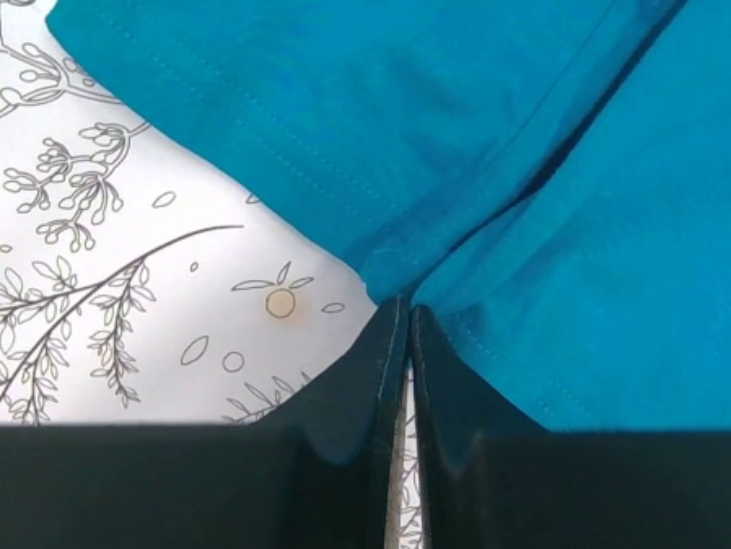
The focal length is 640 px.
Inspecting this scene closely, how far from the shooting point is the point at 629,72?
145 mm

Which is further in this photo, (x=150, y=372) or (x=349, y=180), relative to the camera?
(x=150, y=372)

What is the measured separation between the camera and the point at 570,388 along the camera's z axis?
0.551 feet

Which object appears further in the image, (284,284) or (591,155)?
(284,284)

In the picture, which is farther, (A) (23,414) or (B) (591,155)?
(A) (23,414)

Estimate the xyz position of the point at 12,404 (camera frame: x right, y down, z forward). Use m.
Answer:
(-0.102, 0.038, 0.194)

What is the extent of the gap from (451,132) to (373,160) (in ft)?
0.068

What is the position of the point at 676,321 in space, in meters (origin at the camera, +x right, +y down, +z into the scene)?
(0.080, 0.012, 0.160)

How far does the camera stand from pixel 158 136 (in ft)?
0.559

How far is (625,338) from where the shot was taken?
0.531 ft

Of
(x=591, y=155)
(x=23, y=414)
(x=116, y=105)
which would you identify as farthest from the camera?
(x=23, y=414)

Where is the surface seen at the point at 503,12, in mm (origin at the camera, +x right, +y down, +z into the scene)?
(33, -63, 147)

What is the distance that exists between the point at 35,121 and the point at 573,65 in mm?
140

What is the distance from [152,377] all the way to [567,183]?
12.6cm

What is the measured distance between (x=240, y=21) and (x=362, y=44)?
0.030 m

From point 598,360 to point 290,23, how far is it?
0.379 ft

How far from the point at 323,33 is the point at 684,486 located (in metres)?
0.142

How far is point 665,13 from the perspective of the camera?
14.2 cm

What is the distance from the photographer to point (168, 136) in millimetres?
164

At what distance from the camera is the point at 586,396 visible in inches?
6.62

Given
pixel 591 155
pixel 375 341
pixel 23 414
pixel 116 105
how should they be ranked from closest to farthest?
1. pixel 375 341
2. pixel 591 155
3. pixel 116 105
4. pixel 23 414

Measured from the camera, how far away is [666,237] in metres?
0.153

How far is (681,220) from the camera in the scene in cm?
15.2
